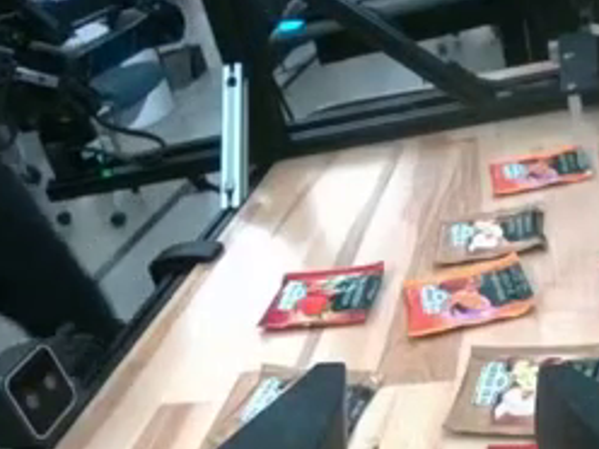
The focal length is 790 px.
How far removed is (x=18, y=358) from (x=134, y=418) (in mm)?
74

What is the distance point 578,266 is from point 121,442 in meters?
0.285

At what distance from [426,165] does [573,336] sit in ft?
1.022

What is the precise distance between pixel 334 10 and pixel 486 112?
175 millimetres

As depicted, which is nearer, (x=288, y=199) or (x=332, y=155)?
(x=288, y=199)

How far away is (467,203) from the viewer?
59.1cm

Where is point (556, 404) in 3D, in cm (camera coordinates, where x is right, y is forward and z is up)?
(3.2, 9.4, -2.2)

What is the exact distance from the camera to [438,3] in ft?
3.634

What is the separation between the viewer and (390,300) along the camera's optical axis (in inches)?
19.51

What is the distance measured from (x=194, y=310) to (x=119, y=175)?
0.376 meters

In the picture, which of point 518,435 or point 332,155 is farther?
point 332,155

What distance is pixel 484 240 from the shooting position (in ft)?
1.733

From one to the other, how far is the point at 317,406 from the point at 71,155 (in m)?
0.872

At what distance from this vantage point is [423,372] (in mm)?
414

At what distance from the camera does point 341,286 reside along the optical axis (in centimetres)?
52.5

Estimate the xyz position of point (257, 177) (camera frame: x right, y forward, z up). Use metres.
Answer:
(-0.040, 0.803, 0.047)

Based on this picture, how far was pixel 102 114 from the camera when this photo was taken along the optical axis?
929 millimetres

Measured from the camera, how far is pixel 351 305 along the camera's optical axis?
1.633ft

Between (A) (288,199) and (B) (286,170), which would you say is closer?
(A) (288,199)

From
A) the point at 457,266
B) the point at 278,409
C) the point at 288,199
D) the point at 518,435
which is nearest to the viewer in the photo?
the point at 278,409

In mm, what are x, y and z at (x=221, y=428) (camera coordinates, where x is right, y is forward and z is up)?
(-41, 424, -110)

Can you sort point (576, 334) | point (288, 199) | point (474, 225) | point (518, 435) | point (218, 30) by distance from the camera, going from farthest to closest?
point (218, 30), point (288, 199), point (474, 225), point (576, 334), point (518, 435)

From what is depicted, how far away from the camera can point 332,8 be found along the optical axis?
0.759m
